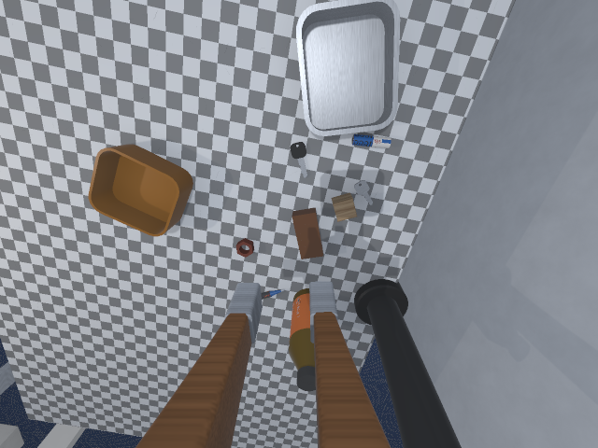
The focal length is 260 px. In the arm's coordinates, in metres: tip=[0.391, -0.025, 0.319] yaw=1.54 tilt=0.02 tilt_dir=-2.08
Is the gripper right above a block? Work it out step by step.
Block: pixel (344, 207)
Where the gripper would land: (303, 165)
Offset right in the picture ≈ 0.057 m
Offset up in the picture ≈ -0.057 m
Picture right, in the arm's axes = (cos(yaw), sin(yaw)) = (cos(1.54), sin(1.54)) = (0.031, 1.000)
Picture up, in the arm's axes = (-sin(yaw), cos(yaw)) = (-1.000, 0.031)
Move = offset right × picture right + offset up × picture up = 0.057 × (0.031, 1.000) + (-0.057) × (-1.000, 0.031) = (0.059, 0.055) m
Target = tip + move = (0.391, -0.025) + (0.059, 0.055) = (0.450, 0.030) m
Distance to move = √(0.059² + 0.055²) = 0.081 m
Lined up (within 0.02 m)? 0.081 ≥ 0.02, so no
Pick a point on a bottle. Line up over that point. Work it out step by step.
Bottle: pixel (302, 342)
Where the gripper would land: (303, 165)
Offset right in the picture ≈ -0.005 m
Offset up in the picture ≈ -0.222 m
Picture right, in the arm's axes = (cos(yaw), sin(yaw)) = (cos(1.54), sin(1.54)) = (0.031, 1.000)
Picture up, in the arm's axes = (-sin(yaw), cos(yaw)) = (-1.000, 0.031)
Move = offset right × picture right + offset up × picture up = -0.005 × (0.031, 1.000) + (-0.222) × (-1.000, 0.031) = (0.222, -0.012) m
Target = tip + move = (0.391, -0.025) + (0.222, -0.012) = (0.613, -0.037) m
Distance to move = √(0.222² + (-0.012)²) = 0.222 m
Lined up before the move (within 0.02 m)? 0.222 ≥ 0.02, so no
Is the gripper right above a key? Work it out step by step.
Key: pixel (300, 155)
Where the gripper would land: (303, 165)
Offset right in the picture ≈ -0.003 m
Offset up in the picture ≈ 0.013 m
Picture right, in the arm's axes = (cos(yaw), sin(yaw)) = (cos(1.54), sin(1.54)) = (0.031, 1.000)
Picture up, in the arm's axes = (-sin(yaw), cos(yaw)) = (-1.000, 0.031)
Move = offset right × picture right + offset up × picture up = -0.003 × (0.031, 1.000) + 0.013 × (-1.000, 0.031) = (-0.013, -0.003) m
Target = tip + move = (0.391, -0.025) + (-0.013, -0.003) = (0.378, -0.028) m
Distance to move = √((-0.013)² + (-0.003)²) = 0.013 m
Lined up (within 0.02 m)? 0.013 < 0.02, so yes
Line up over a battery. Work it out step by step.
Battery: pixel (371, 141)
Where the gripper would land: (303, 165)
Offset right in the picture ≈ 0.092 m
Offset up in the picture ≈ 0.031 m
Picture right, in the arm's axes = (cos(yaw), sin(yaw)) = (cos(1.54), sin(1.54)) = (0.031, 1.000)
Picture up, in the arm's axes = (-sin(yaw), cos(yaw)) = (-1.000, 0.031)
Move = offset right × picture right + offset up × picture up = 0.092 × (0.031, 1.000) + 0.031 × (-1.000, 0.031) = (-0.028, 0.093) m
Target = tip + move = (0.391, -0.025) + (-0.028, 0.093) = (0.363, 0.068) m
Distance to move = √((-0.028)² + 0.093²) = 0.097 m
Lined up before the move (within 0.02 m)? 0.097 ≥ 0.02, so no
